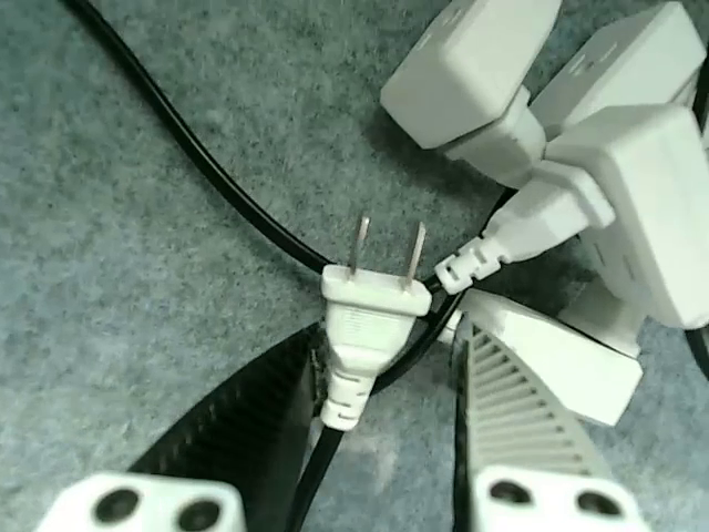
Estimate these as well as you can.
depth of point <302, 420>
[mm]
112 millimeters
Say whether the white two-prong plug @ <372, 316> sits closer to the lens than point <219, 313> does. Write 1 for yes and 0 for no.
1
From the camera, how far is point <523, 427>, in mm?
90 millimeters
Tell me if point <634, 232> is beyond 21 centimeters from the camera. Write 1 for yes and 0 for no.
0
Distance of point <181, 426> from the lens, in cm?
9.0 centimeters
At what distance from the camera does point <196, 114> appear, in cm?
13.0 centimeters
